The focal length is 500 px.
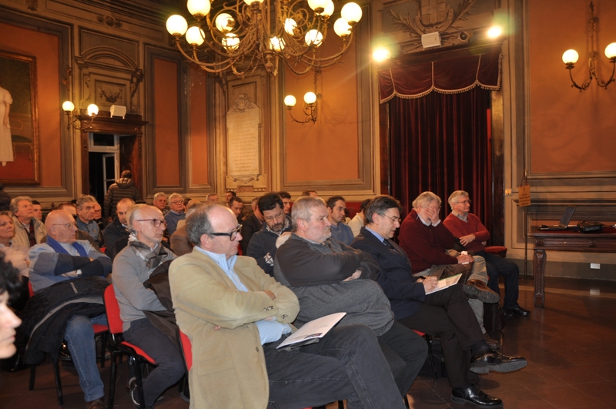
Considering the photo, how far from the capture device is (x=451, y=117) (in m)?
7.77

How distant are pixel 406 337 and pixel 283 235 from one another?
0.91 metres

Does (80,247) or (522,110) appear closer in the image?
(80,247)

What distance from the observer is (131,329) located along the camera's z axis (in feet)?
9.25

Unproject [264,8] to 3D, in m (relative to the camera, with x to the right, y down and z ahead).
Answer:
(-0.40, -1.81, 4.61)

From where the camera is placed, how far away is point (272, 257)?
3406mm

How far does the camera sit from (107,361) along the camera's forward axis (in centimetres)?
397

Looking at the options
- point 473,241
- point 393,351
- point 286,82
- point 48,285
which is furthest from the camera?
point 286,82

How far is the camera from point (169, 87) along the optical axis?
1041cm

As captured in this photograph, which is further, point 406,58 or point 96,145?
point 96,145

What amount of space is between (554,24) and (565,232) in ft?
10.9

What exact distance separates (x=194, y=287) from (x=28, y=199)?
3848mm

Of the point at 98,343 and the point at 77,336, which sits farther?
the point at 98,343

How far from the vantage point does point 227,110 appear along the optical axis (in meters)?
10.3

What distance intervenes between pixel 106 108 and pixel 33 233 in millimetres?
4922

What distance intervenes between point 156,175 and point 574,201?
7.59 m

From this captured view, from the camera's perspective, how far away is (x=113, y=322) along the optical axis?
115 inches

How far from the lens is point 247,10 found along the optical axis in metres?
4.80

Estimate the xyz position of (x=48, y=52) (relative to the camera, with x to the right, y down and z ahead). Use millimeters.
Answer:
(-4501, -2627, 8625)

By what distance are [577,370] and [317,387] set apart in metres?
2.31

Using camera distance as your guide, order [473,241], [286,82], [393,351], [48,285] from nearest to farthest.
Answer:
[393,351] < [48,285] < [473,241] < [286,82]

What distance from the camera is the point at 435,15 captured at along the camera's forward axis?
7.72 m

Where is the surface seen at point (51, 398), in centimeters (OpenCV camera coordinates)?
(-164, 124, 319)
